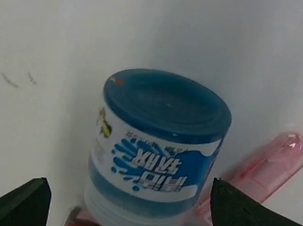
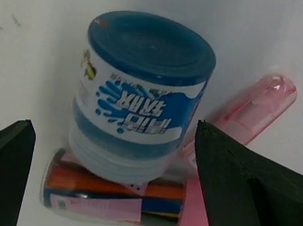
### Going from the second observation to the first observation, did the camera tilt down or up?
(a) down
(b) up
b

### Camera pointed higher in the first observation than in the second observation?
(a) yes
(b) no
a

